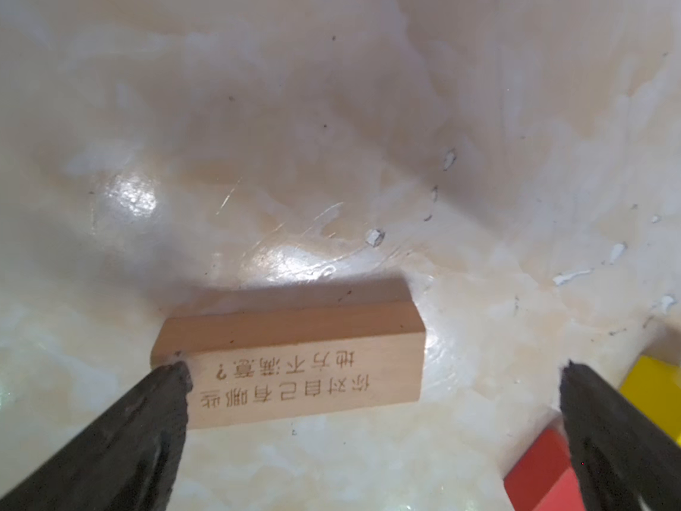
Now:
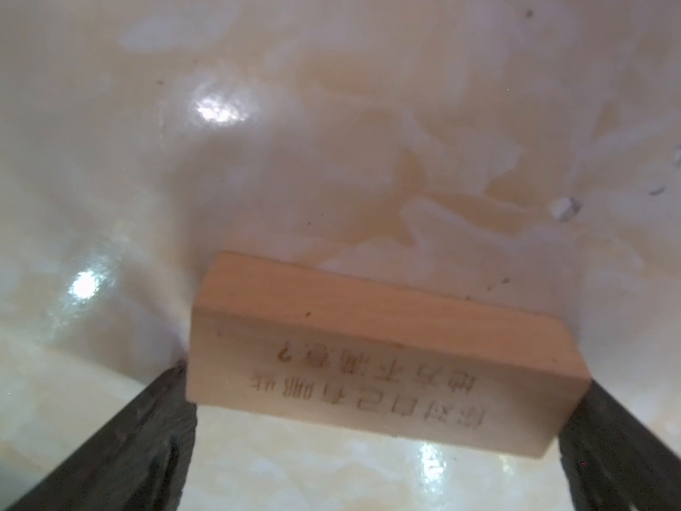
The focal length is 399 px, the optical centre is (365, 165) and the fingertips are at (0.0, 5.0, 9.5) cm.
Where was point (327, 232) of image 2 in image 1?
[226, 283]
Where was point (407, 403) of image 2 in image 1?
[314, 385]
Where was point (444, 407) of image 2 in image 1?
[339, 380]
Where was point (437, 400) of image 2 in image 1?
[333, 377]
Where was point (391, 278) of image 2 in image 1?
[272, 305]
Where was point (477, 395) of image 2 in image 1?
[358, 364]
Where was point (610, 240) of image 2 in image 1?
[409, 253]
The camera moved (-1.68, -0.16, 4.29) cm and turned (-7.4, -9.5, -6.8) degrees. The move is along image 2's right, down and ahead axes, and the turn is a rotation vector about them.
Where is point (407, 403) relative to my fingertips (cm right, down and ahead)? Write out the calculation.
Match in image 1: (314, 385)
Lens distortion: small
Without the rotation = (314, 385) rotated by (7.4, 9.5, 6.8) degrees = (360, 317)
Shift in y = 317 - 403 = -86 px
Pixels from centre = 317 - 165 = 152 px
Depth = (focal length * move down - pixels from centre * move ahead) / shift = (399 * (-0.16) - 152 * 4.29) / (-86) = (-63.84 - 652.08) / (-86) = -715.92 / (-86) = 8.3 cm
Right of the camera ≈ 0.9 cm
Down from the camera ≈ 4.7 cm
Offset = (right, down, depth) - fingertips = (0.9, 4.7, 8.3) - (0.0, 5.0, 9.5) = (0.9, -0.3, -1.2) cm
Between the fingers? yes
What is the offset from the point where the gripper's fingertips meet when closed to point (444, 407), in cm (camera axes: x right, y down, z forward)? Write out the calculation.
Match in image 1: (339, 380)
Lens distortion: small
Without the rotation = (339, 380) rotated by (7.4, 9.5, 6.8) degrees = (384, 317)
Shift in y = 317 - 407 = -90 px
Pixels from centre = 317 - 165 = 152 px
Depth = (focal length * move down - pixels from centre * move ahead) / shift = (399 * (-0.16) - 152 * 4.29) / (-90) = (-63.84 - 652.08) / (-90) = -715.92 / (-90) = 8.0 cm
Right of the camera ≈ 1.6 cm
Down from the camera ≈ 4.5 cm
Offset = (right, down, depth) - fingertips = (1.6, 4.5, 8.0) - (0.0, 5.0, 9.5) = (1.6, -0.5, -1.5) cm
Between the fingers? maybe
